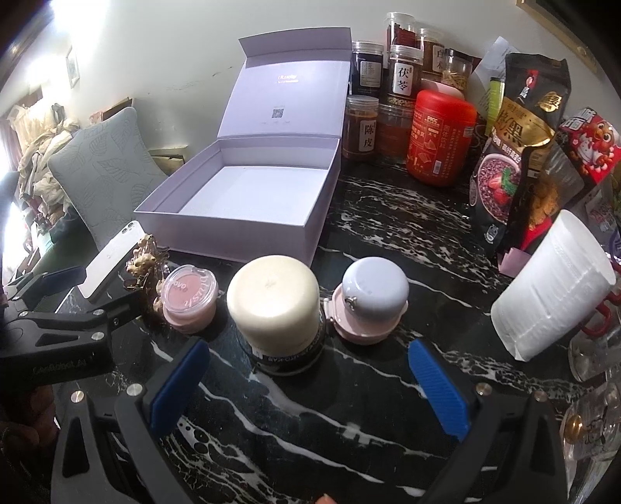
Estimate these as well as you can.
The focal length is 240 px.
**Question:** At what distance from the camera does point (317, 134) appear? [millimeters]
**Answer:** roughly 334 millimeters

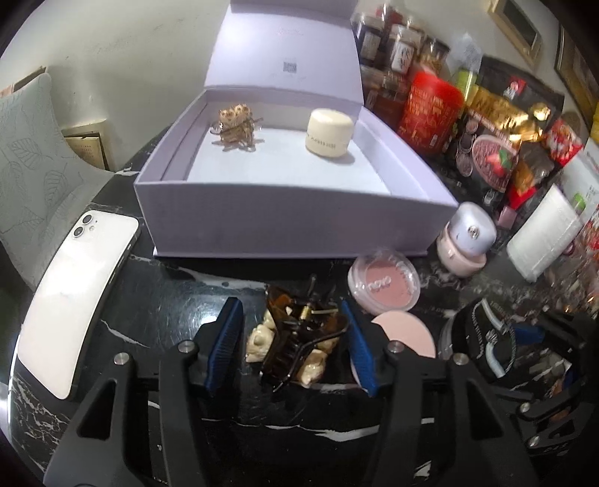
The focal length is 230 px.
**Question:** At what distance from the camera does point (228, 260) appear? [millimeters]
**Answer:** roughly 150 millimeters

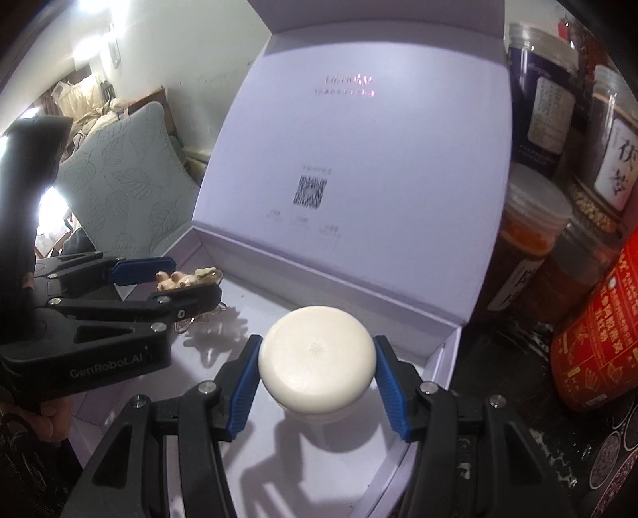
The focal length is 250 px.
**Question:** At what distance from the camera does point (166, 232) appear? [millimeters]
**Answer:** roughly 675 millimeters

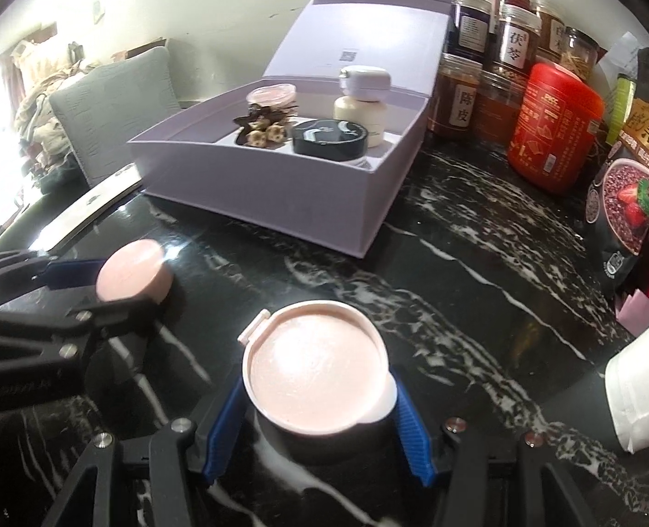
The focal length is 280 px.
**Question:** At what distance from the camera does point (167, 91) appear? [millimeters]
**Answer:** roughly 724 millimeters

